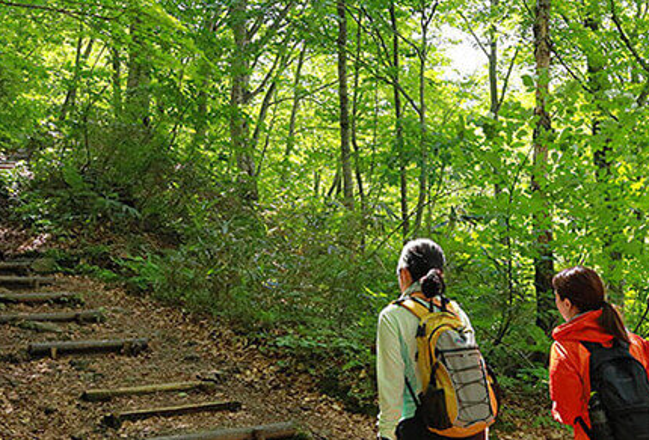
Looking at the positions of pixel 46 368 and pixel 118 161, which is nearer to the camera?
pixel 46 368

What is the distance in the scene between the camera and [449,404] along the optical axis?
3.34 metres

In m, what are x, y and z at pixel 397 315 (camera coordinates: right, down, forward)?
(0.39, 0.53, 3.52)

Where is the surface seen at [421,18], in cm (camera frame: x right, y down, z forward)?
(173, -364, 1208)

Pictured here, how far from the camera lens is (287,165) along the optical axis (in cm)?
1769

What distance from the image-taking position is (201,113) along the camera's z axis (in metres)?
13.3

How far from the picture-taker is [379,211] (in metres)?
10.1

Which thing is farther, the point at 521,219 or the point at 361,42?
the point at 361,42

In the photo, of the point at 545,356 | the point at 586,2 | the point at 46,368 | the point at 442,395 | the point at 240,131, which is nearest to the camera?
the point at 442,395

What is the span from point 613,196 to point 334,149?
14243mm

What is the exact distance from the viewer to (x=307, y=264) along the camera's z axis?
9.62m

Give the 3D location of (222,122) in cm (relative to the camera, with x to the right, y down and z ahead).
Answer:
(-242, -227, 1506)

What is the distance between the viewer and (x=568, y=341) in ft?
11.7

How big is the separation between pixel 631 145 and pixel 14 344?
7488 millimetres

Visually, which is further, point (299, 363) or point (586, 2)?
point (586, 2)

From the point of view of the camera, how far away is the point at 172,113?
13595 millimetres

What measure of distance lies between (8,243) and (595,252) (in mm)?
10390

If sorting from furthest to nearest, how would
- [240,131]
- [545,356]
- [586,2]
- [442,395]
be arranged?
[240,131] > [586,2] > [545,356] > [442,395]

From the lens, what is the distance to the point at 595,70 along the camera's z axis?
10.6m

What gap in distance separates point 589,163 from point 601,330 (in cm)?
456

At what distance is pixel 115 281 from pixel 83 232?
2.01m

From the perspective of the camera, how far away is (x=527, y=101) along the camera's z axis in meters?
18.4

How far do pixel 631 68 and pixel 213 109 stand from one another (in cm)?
850
